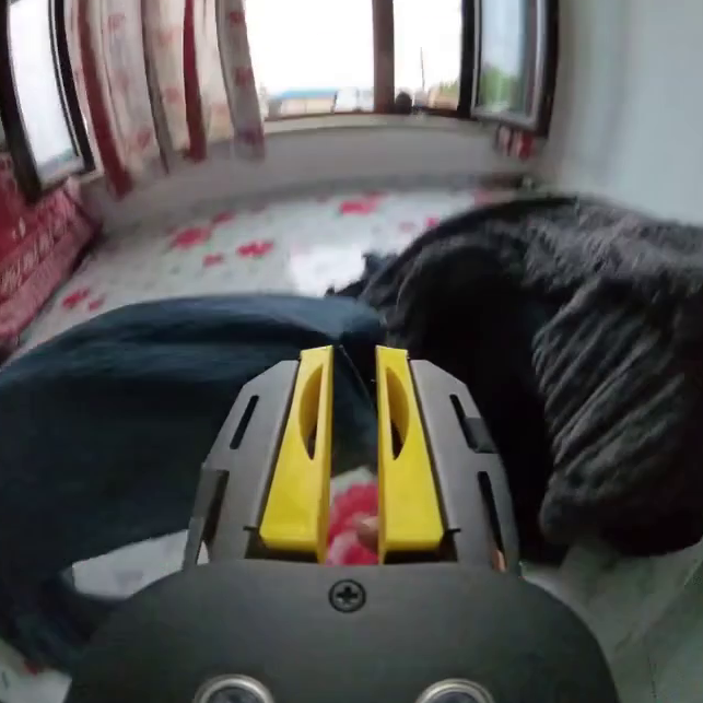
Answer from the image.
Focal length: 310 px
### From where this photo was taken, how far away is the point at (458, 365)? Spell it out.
Five hundred sixty-nine millimetres.

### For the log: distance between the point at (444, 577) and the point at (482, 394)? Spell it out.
Five hundred ten millimetres.

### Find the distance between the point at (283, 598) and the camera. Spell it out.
Forty-two millimetres.

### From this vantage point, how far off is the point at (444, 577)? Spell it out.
Forty-five millimetres.

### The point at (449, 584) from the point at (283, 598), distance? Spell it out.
Thirty millimetres.

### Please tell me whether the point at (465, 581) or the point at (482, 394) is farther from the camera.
The point at (482, 394).

